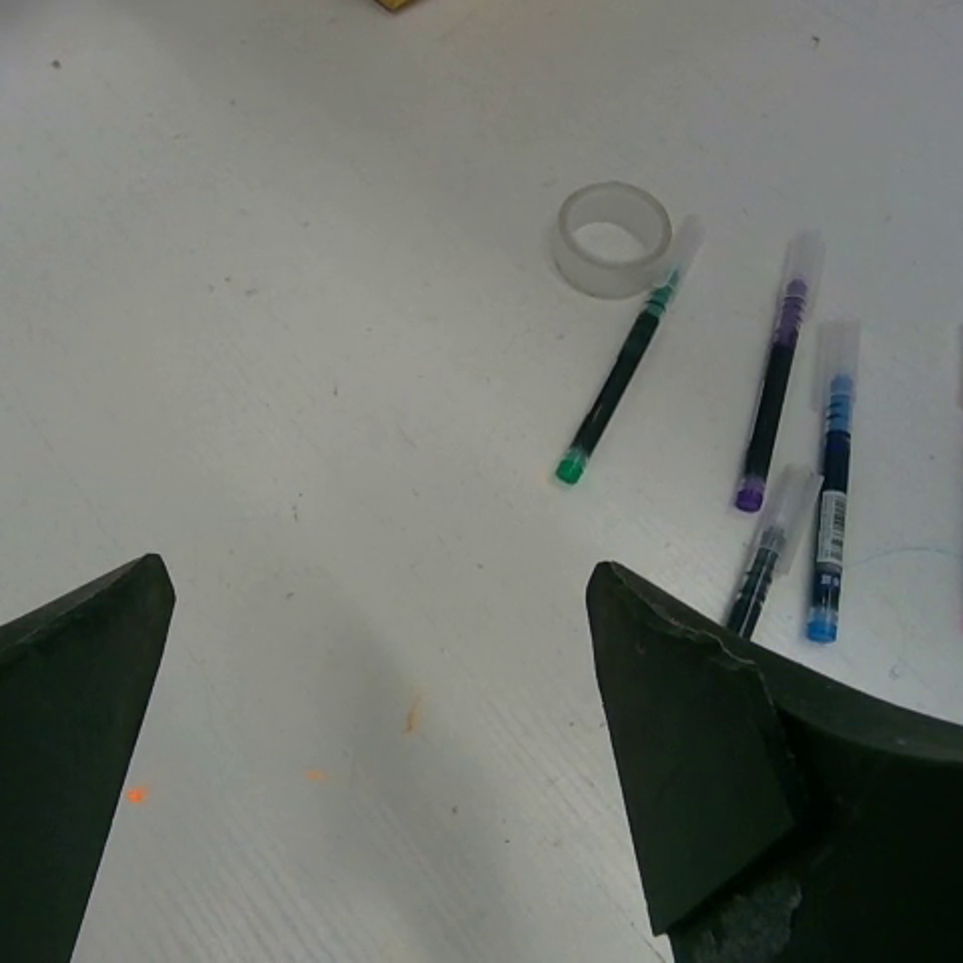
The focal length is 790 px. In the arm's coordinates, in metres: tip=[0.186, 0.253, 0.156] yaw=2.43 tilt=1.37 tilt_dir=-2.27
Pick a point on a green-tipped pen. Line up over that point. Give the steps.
Green-tipped pen: at (620, 382)
Where the gripper would land: (405, 727)
Offset right in the picture ≈ 0.087 m
Offset up in the picture ≈ 0.136 m
Picture right, in the arm's axes = (cos(yaw), sin(yaw)) = (cos(2.43), sin(2.43)) = (-0.757, 0.653)
Picture up, in the arm's axes = (-sin(yaw), cos(yaw)) = (-0.653, -0.757)
Move = offset right · picture right + offset up · picture up = 0.087 · (-0.757, 0.653) + 0.136 · (-0.653, -0.757) = (-0.155, -0.046) m
Goal = tip + move = (0.186, 0.253) + (-0.155, -0.046) = (0.031, 0.207) m
Length of the move = √((-0.155)² + (-0.046)²) = 0.162 m
Lined up before the move (within 0.02 m)? 0.162 ≥ 0.02, so no
